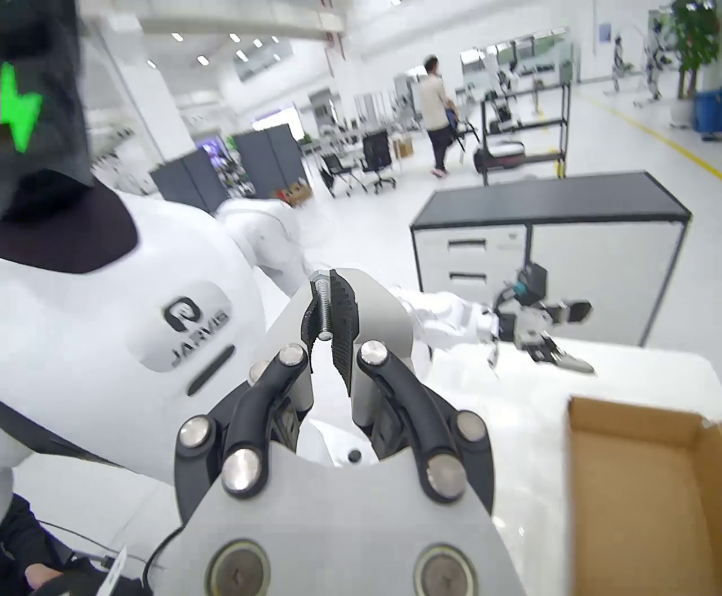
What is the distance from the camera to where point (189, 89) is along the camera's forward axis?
16.967 ft

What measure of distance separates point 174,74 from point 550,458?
7249 mm

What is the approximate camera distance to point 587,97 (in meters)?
4.384

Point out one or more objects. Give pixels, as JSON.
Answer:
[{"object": "threaded metal bolt", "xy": [322, 307]}]

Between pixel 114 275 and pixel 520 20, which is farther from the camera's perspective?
pixel 520 20

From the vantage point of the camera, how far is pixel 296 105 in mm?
6201

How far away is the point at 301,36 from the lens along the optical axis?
5695 mm

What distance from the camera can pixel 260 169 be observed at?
13.317 ft

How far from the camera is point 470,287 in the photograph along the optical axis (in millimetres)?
946

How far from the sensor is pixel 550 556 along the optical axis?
351mm

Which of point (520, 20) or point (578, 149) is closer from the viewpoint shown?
point (578, 149)

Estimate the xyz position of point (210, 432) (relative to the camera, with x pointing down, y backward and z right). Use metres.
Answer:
(0.037, -0.069, -0.035)

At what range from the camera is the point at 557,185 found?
85.4 centimetres

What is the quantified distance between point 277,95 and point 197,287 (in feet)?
24.043

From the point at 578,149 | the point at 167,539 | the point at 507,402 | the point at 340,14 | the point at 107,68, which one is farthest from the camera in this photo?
the point at 340,14

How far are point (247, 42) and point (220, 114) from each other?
162.9 cm

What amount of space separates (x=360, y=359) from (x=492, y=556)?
0.054 meters

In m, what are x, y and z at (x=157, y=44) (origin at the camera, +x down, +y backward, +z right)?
(-4.367, -4.538, -3.359)
